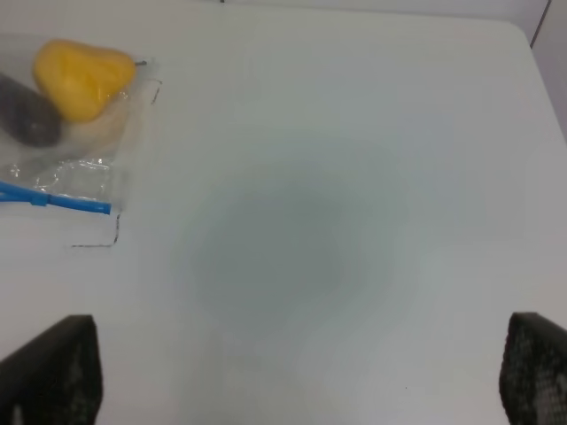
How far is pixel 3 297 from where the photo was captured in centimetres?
42.3

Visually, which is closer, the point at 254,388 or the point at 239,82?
the point at 254,388

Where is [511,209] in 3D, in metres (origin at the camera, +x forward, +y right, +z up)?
(0.494, 0.205, 0.003)

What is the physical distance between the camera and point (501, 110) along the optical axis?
582 millimetres

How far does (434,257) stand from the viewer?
1.500ft

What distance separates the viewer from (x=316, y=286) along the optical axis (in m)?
0.435

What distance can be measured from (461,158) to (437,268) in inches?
5.47

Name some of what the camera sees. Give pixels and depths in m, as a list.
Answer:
- slider [37, 197]: 0.449 m

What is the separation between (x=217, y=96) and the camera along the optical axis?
0.580 m

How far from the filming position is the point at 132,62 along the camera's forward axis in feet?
1.811

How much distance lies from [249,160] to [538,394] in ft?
1.398

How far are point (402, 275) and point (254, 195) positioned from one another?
0.150 metres

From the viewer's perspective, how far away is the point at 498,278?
0.446 m

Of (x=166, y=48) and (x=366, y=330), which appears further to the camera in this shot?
(x=166, y=48)

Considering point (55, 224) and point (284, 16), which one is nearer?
point (55, 224)

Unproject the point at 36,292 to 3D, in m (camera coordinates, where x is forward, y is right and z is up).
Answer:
(0.428, -0.196, -0.062)

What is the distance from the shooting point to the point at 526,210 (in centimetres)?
49.4

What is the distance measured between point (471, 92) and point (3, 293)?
500mm
